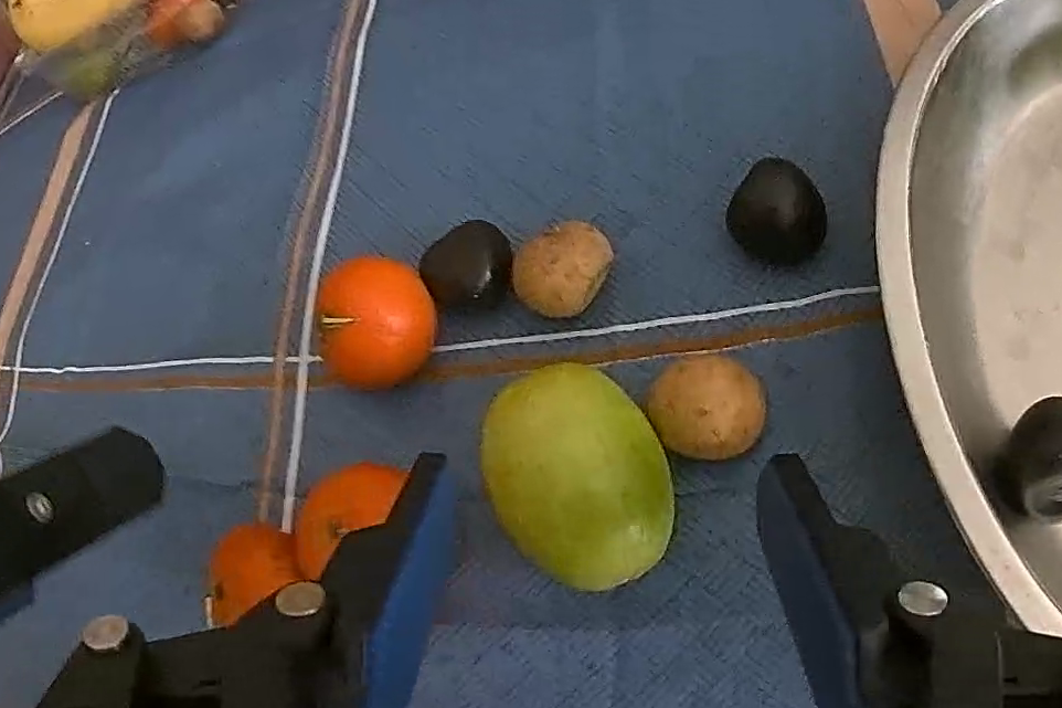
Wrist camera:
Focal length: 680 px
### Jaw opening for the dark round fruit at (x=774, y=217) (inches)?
It's about 1.0 inches across.

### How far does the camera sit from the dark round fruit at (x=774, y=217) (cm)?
Somewhere near 16.5 centimeters.

